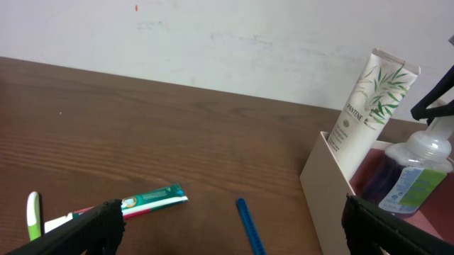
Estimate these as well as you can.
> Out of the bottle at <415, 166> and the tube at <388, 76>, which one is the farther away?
The bottle.
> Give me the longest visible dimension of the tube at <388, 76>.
12.5 centimeters.
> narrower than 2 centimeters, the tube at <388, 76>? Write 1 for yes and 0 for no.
0
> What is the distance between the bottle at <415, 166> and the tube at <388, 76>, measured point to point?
12.2 centimeters.
